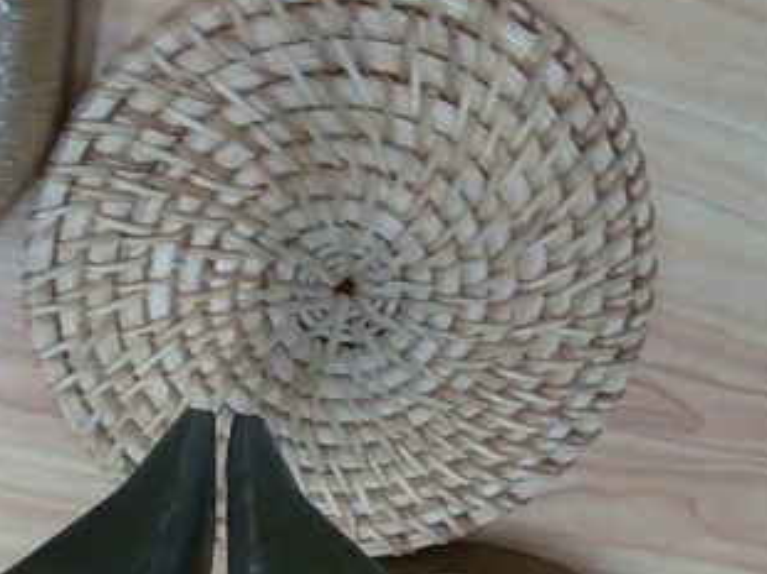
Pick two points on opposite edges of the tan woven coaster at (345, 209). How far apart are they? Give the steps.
Physical span ≈ 10.4 cm
Opposite edges: (59, 148), (642, 337)
Span in pixels = √((642 - 59)² + (337 - 148)²) = 613 px
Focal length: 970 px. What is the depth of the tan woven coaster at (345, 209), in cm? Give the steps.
Depth = focal length × physical span / span in pixels = 970 × 10.4 / 613 = 16.5 cm
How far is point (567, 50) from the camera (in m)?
0.15
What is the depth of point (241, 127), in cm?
15.1
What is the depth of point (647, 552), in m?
0.19
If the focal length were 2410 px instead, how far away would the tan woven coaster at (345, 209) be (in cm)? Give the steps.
Depth = focal length × physical span / span in pixels = 2410 × 10.4 / 613 = 40.9 cm
